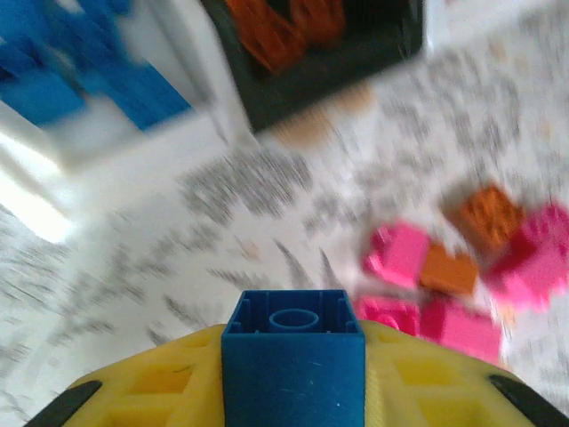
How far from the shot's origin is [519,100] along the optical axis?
0.809ft

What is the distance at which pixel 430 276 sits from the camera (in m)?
0.182

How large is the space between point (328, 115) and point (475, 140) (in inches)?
4.06

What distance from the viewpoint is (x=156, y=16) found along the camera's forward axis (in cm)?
23.4

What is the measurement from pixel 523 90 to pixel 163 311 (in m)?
0.288

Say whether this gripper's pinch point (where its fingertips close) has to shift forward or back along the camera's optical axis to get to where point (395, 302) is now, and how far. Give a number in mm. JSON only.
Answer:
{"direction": "forward", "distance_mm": 93}

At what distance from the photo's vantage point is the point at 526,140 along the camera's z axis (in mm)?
240

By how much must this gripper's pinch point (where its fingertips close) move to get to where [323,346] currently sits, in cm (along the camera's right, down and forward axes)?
(0.6, -0.6, -2.0)

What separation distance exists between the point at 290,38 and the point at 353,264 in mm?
147

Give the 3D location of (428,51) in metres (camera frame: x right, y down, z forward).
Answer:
(0.088, -0.102, 0.215)

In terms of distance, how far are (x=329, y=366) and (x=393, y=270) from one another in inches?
4.60

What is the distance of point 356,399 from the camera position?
0.075 meters

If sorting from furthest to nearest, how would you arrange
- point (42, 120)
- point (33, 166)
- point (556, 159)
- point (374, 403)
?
point (556, 159), point (42, 120), point (33, 166), point (374, 403)

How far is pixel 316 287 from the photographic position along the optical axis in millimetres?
208

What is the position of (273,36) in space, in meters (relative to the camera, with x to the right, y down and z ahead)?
(-0.009, -0.111, 0.216)

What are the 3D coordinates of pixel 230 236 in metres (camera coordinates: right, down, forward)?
(-0.035, 0.013, 0.212)

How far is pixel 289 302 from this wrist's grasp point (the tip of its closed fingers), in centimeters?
2.2

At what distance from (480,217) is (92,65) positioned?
244 mm

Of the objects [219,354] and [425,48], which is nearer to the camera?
[219,354]

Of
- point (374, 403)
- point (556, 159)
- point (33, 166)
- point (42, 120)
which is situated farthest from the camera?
point (556, 159)

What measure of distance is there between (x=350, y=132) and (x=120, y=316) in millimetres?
182

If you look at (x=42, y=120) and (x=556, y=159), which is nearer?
(x=42, y=120)

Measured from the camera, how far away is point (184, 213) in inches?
8.38

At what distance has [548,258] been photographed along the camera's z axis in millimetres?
188

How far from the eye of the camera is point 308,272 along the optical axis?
21.0 centimetres

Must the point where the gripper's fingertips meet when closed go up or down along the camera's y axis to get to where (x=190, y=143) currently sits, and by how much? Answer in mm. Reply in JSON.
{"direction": "up", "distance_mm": 72}

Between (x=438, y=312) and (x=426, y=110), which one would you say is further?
(x=426, y=110)
